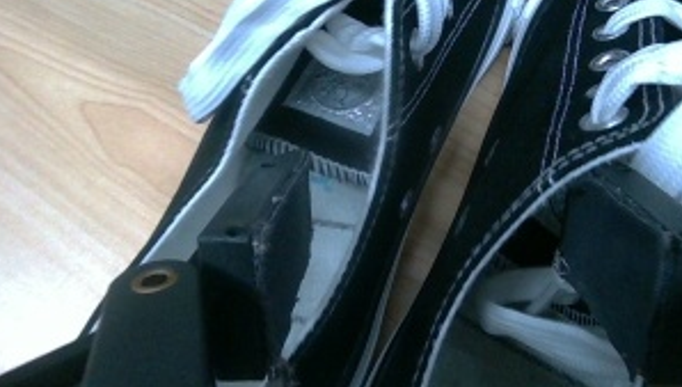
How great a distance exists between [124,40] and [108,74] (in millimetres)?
18

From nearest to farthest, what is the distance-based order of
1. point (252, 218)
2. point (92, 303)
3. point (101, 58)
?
point (252, 218) < point (92, 303) < point (101, 58)

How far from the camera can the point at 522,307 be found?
0.443 feet

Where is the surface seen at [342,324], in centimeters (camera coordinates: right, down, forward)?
(0.1, 2.9, 11.4)

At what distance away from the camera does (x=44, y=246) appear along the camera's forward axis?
189mm

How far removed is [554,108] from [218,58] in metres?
0.085

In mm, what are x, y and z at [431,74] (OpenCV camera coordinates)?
(23, -31, 125)

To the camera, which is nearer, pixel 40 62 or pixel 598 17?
pixel 598 17

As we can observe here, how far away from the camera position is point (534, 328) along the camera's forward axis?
128mm

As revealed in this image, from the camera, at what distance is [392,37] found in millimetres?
104

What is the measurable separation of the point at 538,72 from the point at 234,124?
0.285 ft

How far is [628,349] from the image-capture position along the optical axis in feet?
0.243

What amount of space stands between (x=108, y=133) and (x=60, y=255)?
49 millimetres

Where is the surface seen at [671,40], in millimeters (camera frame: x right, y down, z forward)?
(89, -41, 124)

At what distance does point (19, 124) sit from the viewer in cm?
20.9

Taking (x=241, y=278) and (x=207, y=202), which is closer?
(x=241, y=278)

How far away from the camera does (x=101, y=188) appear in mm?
195

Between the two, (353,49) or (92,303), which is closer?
(353,49)

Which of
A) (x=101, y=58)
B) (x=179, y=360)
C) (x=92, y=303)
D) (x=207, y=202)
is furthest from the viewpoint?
(x=101, y=58)

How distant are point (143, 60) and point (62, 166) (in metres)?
0.053

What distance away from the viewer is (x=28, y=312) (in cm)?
18.1

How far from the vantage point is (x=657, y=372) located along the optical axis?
7.0 centimetres
